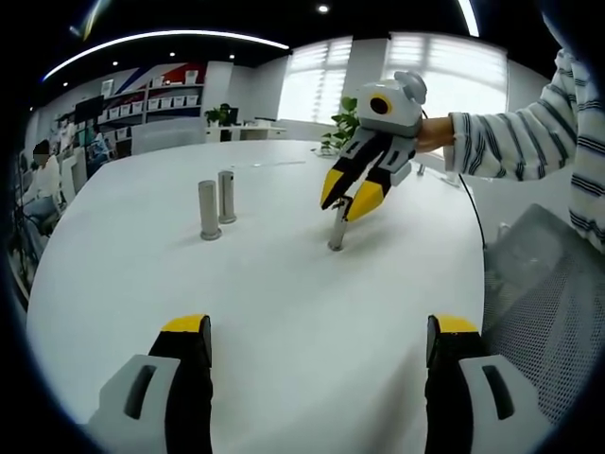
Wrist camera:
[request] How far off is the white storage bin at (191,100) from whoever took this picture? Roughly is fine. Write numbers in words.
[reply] One hundred thirty-two inches
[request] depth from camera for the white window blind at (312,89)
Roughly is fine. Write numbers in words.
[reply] One hundred nineteen inches
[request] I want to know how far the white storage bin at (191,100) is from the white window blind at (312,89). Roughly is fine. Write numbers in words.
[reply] One hundred eighteen inches
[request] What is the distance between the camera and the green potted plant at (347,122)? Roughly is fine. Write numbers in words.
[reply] Thirty-two inches
